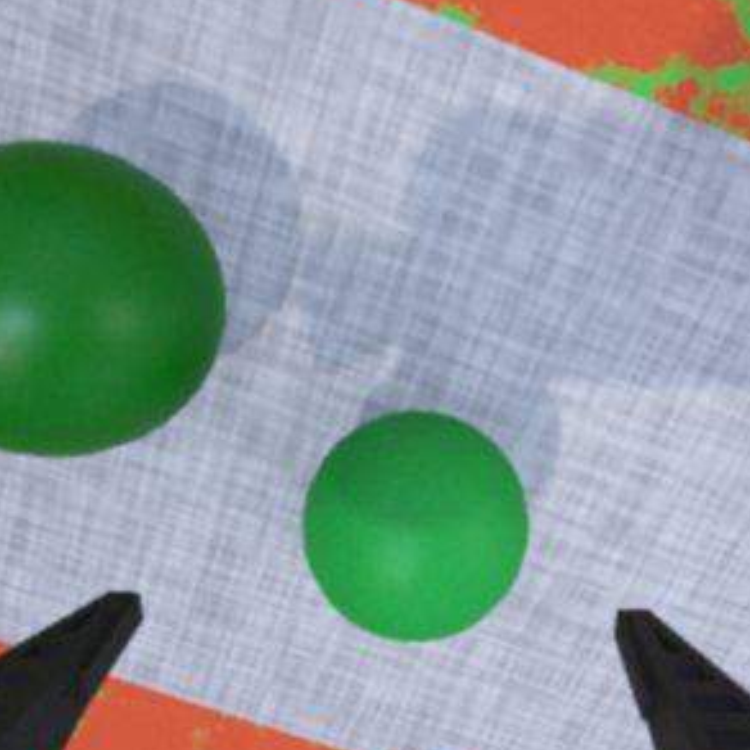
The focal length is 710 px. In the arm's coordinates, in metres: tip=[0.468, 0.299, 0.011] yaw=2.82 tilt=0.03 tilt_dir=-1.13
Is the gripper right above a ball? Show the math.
Ball: at (414, 525)
Where the gripper would land: (389, 551)
Error right in the image ~ 0.005 m
Error up in the image ~ 0.006 m
Image right, in the arm's axes = (cos(yaw), sin(yaw)) = (cos(2.82), sin(2.82)) = (-0.949, 0.316)
Image up, in the arm's axes = (-sin(yaw), cos(yaw)) = (-0.316, -0.949)
Move = error right * image right + error up * image up = 0.005 * (-0.949, 0.316) + 0.006 * (-0.316, -0.949) = (-0.007, -0.004) m
Goal = tip + move = (0.468, 0.299) + (-0.007, -0.004) = (0.461, 0.295) m
Distance to move = sqrt((-0.007)**2 + (-0.004)**2) = 0.008 m
Lined up (within 0.02 m)? 0.008 < 0.02, so yes
